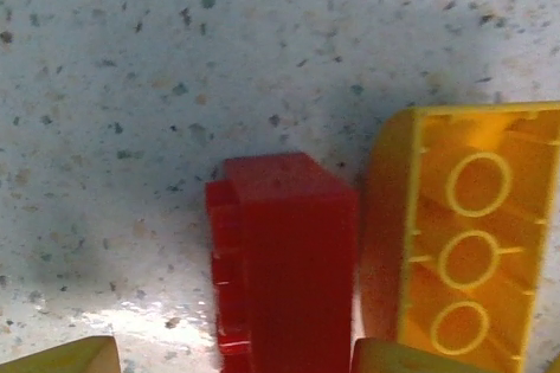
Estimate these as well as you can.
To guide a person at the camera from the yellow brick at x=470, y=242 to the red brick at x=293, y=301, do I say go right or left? Left.
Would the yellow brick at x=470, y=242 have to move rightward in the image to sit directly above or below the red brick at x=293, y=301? No.
